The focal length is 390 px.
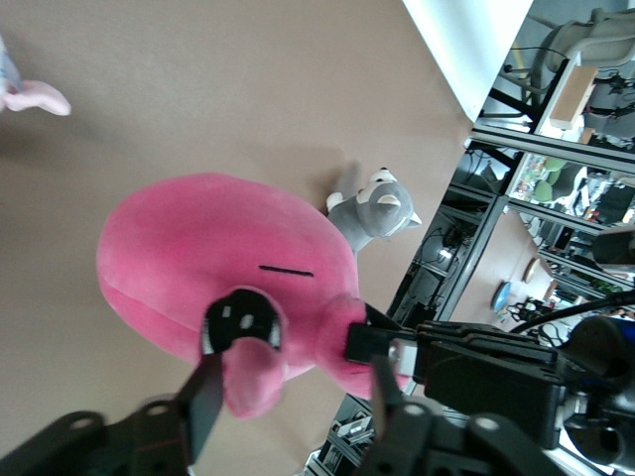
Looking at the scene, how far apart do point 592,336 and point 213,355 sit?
226 mm

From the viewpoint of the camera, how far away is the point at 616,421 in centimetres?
20.5

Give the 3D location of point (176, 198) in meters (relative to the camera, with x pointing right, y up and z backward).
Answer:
(-0.100, 0.030, -0.266)

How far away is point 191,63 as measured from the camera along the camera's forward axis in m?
0.488

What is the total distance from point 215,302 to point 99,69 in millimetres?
350

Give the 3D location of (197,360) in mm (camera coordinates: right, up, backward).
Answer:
(-80, -77, -249)

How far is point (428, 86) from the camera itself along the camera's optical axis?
89.4 centimetres

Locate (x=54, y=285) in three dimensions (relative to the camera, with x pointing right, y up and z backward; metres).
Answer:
(-0.326, -0.052, -0.466)

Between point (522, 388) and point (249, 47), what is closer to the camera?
point (522, 388)

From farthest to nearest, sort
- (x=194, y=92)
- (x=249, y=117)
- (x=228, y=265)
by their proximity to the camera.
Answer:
1. (x=249, y=117)
2. (x=194, y=92)
3. (x=228, y=265)

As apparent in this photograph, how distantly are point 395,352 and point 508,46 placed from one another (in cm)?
118.0

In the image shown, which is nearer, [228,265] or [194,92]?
[228,265]

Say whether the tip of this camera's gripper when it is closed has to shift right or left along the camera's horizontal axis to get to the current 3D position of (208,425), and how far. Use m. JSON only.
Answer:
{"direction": "left", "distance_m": 0.030}

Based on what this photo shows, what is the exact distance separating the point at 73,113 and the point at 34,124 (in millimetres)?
39

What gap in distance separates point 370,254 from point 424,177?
0.859 ft

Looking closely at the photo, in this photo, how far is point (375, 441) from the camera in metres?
0.098

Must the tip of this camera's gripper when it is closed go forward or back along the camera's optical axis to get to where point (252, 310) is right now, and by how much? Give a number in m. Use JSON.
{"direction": "forward", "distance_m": 0.056}

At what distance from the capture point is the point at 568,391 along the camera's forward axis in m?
0.208

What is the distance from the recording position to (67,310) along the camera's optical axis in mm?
489

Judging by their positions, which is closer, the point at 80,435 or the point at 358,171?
the point at 80,435

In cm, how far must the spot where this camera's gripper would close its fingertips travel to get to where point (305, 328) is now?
9.5

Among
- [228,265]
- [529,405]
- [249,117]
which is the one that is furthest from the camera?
[249,117]

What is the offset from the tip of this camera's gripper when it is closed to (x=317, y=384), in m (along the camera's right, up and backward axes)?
(0.003, -0.326, -0.884)

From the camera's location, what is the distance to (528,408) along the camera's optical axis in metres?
0.198

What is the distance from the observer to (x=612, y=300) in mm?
248

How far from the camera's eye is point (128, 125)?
1.511 feet

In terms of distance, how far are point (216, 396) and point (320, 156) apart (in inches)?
24.32
